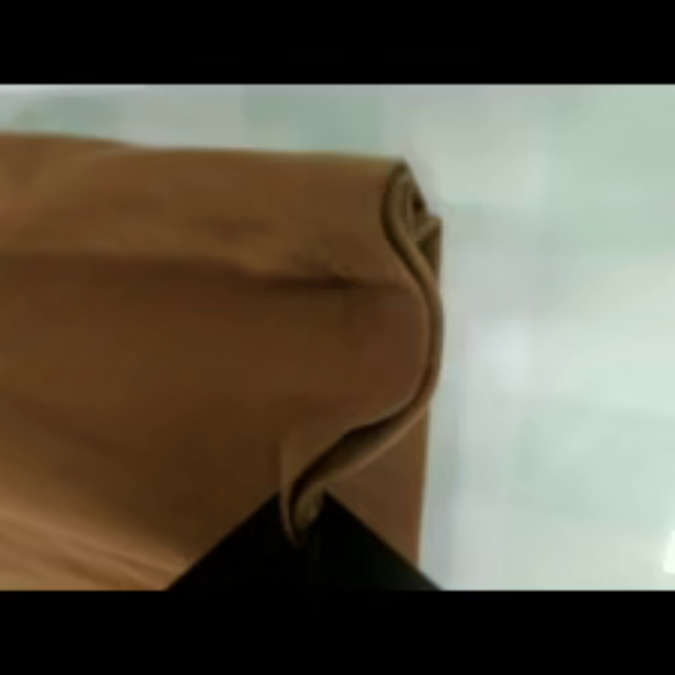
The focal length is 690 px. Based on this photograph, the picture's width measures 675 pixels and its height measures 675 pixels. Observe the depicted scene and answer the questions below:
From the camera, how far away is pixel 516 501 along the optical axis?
213 millimetres

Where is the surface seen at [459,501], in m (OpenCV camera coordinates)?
(0.053, 0.041, 0.222)

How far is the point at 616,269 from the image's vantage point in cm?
16.8

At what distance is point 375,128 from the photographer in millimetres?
174

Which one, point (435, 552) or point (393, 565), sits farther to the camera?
point (435, 552)

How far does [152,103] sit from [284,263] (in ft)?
0.22

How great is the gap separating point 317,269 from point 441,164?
41mm

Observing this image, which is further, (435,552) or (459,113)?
(435,552)

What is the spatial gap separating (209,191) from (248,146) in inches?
0.94

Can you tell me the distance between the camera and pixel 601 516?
0.661 ft

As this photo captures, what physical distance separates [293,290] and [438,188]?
0.148ft

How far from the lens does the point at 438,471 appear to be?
21.9 centimetres

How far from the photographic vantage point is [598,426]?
190 millimetres

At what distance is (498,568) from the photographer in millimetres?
228

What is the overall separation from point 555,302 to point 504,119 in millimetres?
48

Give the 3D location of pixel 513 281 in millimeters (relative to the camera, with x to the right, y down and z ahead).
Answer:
(57, -24, 179)

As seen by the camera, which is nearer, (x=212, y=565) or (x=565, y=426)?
(x=212, y=565)

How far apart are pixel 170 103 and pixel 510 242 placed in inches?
3.97

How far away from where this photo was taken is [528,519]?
0.21 metres

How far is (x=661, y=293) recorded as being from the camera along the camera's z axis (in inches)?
6.55

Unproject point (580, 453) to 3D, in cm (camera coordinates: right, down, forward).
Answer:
(8.1, 2.2, 19.6)
